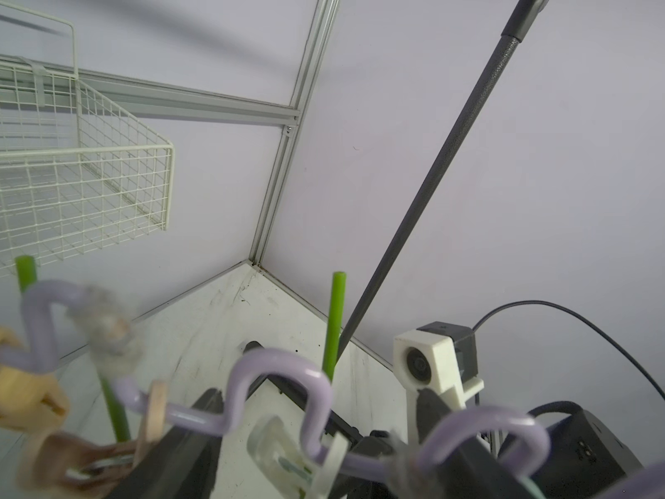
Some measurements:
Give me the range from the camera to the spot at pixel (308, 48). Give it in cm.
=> 58.2 centimeters
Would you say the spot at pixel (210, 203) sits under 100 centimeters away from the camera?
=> Yes
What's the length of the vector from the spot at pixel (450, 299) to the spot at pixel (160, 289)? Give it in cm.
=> 62.2 centimeters
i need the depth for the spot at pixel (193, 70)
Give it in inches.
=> 15.6 inches
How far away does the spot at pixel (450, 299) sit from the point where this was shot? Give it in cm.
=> 63.4 centimeters
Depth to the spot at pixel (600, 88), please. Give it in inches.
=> 17.3 inches
